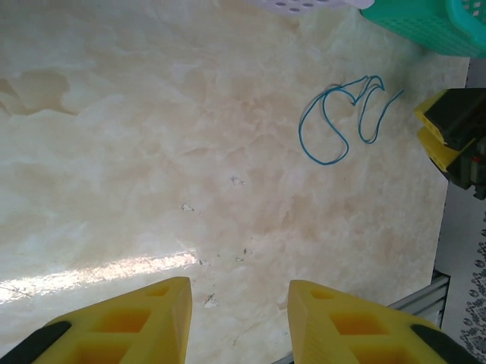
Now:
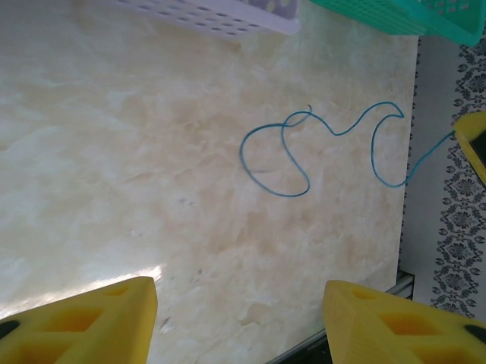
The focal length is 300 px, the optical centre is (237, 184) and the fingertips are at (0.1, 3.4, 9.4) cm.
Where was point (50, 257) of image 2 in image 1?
[110, 224]
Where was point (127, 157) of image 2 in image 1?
[186, 130]
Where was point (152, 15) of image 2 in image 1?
out of view
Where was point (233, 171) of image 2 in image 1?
[283, 153]
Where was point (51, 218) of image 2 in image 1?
[113, 184]
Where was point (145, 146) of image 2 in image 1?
[203, 121]
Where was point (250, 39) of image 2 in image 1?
[309, 17]
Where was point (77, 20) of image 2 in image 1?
out of view
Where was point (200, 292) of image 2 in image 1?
[243, 272]
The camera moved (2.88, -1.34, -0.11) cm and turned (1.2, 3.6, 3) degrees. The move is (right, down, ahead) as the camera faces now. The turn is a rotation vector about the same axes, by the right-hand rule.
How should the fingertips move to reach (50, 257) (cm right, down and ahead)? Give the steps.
Same point in image 1: (110, 224)
Lens distortion: small
Without the rotation = (110, 224) rotated by (-1.2, -3.6, -3) degrees = (89, 239)
Disparity in x = 89 - 50 = 39 px
Pixels from centre = 89 - 237 = -148 px
Depth = (focal length * move right - pixels from centre * move ahead) / disparity = (300 * 2.88 - (-148) * (-0.11)) / 39 = (864 - 16.28) / 39 = 847.72 / 39 = 21.7 cm
Right of the camera: about -13.8 cm
Down from the camera: about 5.3 cm
From the fingertips = (right, down, depth) - fingertips = (-13.8, 5.3, 21.7) - (0.1, 3.4, 9.4) = (-13.9, 1.9, 12.3) cm
Would the fingertips close on that exact spot? no
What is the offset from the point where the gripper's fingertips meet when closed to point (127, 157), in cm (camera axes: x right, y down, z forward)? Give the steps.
Same point in image 1: (186, 130)
Lens distortion: small
Without the rotation = (186, 130) rotated by (-1.2, -3.6, -3) degrees = (164, 139)
Disparity in x = 164 - 127 = 37 px
Pixels from centre = 164 - 237 = -73 px
Depth = (focal length * move right - pixels from centre * move ahead) / disparity = (300 * 2.88 - (-73) * (-0.11)) / 37 = (864 - 8.03) / 37 = 855.97 / 37 = 23.1 cm
Right of the camera = (x - centre x) * depth / focal length = (127 - 237) * 23.1 / 300 = -8.5 cm
Down from the camera = (y - centre y) * depth / focal length = (157 - 184) * 23.1 / 300 = -2.1 cm
From the fingertips = (right, down, depth) - fingertips = (-8.5, -2.1, 23.1) - (0.1, 3.4, 9.4) = (-8.6, -5.5, 13.7) cm
Would the fingertips close on that exact spot? no
